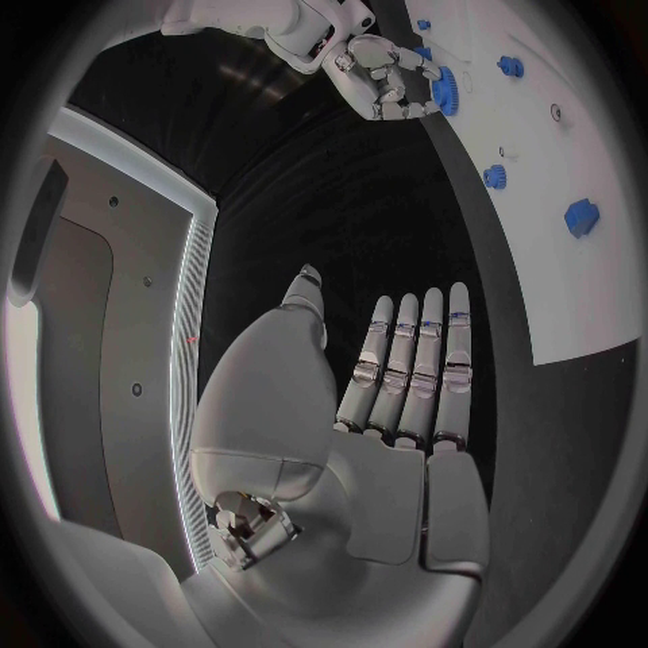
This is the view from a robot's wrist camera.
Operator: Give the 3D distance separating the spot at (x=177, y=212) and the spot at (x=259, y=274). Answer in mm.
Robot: I get 969 mm.
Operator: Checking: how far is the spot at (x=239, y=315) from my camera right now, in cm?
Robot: I'd say 94.0 cm.
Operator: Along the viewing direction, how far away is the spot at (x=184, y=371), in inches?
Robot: Looks like 41.1 in.
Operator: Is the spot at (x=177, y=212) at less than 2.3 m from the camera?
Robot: yes
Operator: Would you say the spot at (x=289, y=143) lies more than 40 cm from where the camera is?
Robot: yes
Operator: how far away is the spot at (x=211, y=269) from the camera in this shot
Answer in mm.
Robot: I'd say 1221 mm.
